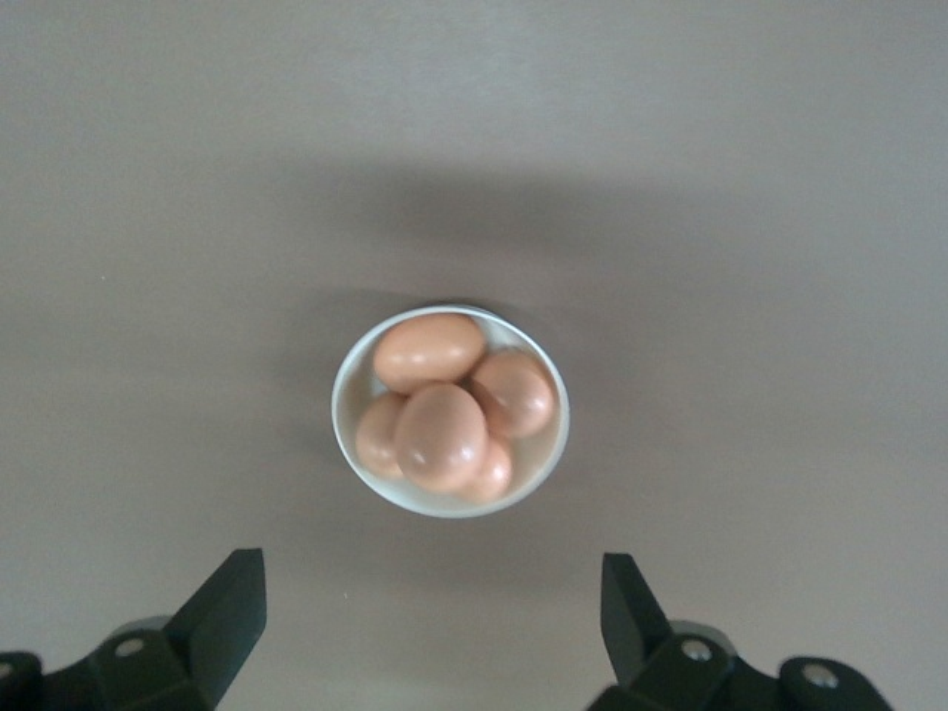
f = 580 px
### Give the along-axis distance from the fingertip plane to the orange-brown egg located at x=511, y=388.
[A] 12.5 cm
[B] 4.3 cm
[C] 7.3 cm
[A]

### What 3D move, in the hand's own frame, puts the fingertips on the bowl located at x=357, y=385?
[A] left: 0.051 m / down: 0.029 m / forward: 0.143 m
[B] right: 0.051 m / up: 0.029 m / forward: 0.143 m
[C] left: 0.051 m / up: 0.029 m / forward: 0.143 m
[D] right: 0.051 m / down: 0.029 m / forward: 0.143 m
[C]

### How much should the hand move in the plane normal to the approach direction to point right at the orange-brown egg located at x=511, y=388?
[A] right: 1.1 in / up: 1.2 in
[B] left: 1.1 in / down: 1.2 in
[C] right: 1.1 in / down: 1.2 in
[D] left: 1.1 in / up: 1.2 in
[A]

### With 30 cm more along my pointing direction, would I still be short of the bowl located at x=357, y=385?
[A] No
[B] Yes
[A]

